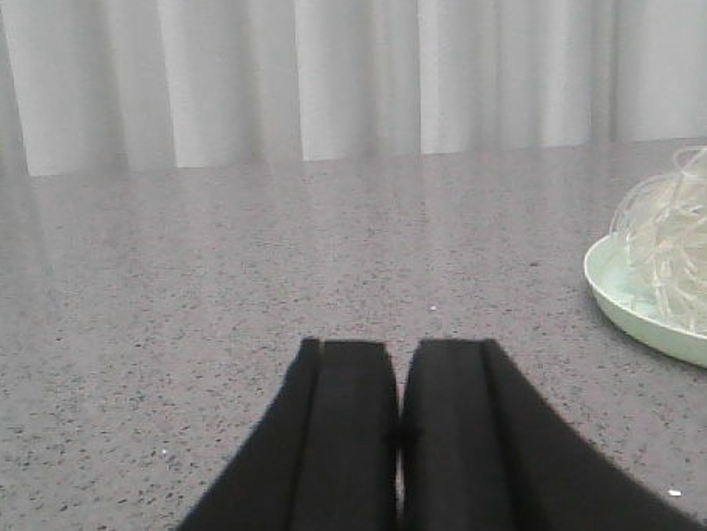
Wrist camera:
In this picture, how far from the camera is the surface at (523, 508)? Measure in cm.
7.8 cm.
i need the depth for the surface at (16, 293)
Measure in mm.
504 mm.
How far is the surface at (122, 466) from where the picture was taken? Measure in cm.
31.0 cm.
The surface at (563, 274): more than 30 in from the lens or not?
Nope.
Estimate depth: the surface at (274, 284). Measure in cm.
48.0 cm.
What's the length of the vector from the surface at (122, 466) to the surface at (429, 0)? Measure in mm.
573 mm.
